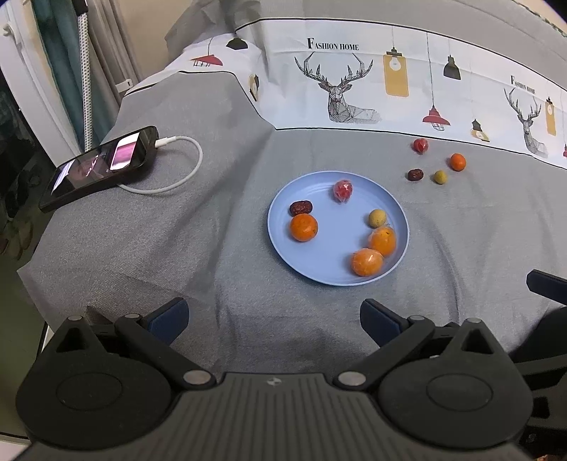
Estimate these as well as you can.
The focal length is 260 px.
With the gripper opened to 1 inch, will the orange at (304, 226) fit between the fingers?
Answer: no
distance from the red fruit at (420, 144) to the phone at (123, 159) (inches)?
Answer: About 20 inches, straight-line.
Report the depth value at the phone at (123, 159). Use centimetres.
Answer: The phone at (123, 159) sits about 23 centimetres away.
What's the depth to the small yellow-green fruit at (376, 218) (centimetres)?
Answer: The depth is 36 centimetres.
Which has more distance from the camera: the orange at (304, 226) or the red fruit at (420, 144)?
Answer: The red fruit, it's more distant.
